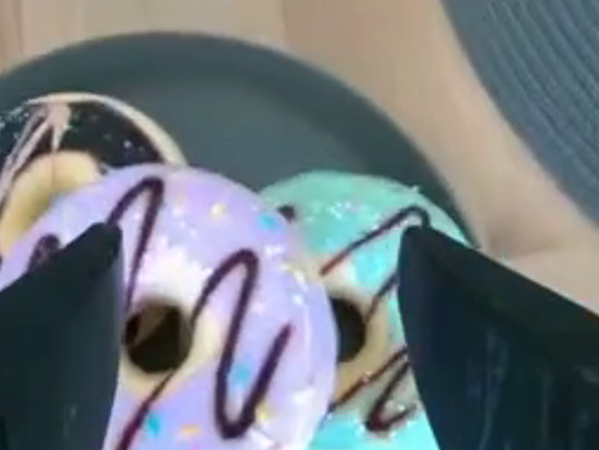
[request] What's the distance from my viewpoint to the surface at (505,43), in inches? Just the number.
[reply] 9.8
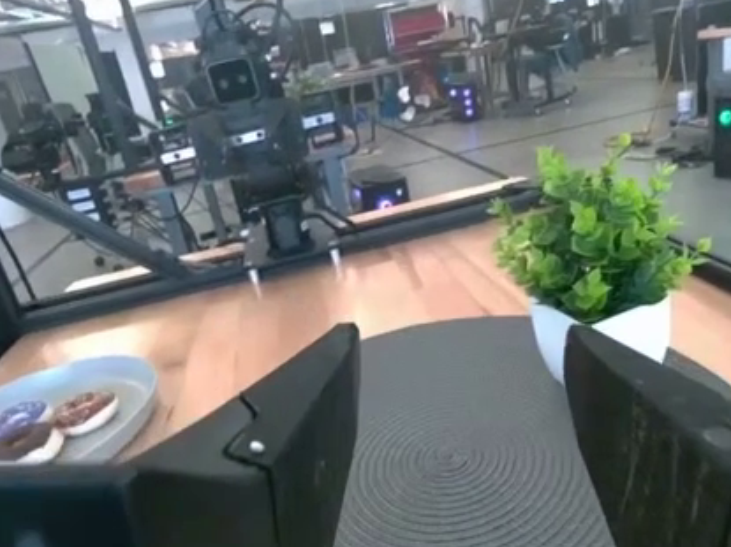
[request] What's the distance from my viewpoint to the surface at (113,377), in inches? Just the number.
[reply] 21.4
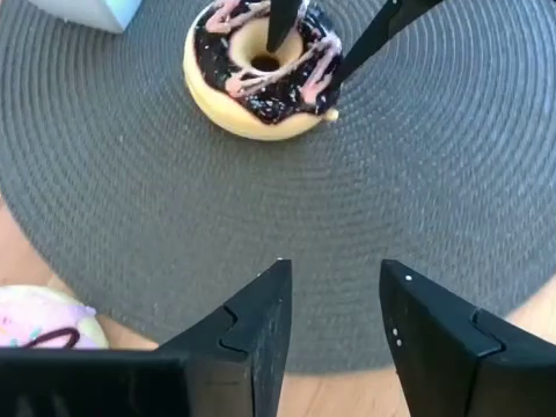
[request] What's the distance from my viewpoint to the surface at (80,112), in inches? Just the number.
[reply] 8.6
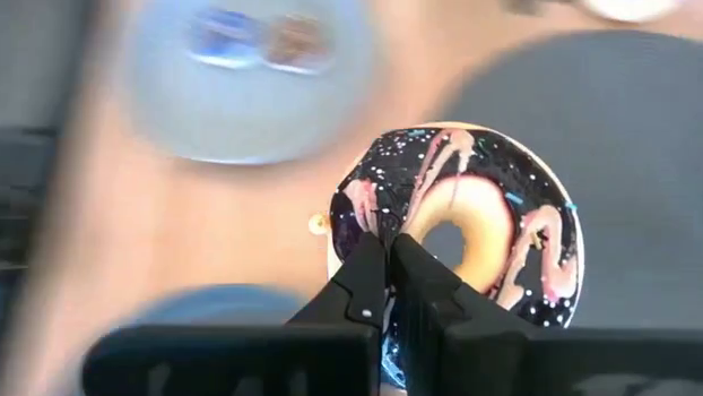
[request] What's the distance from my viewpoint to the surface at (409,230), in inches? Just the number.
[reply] 4.2
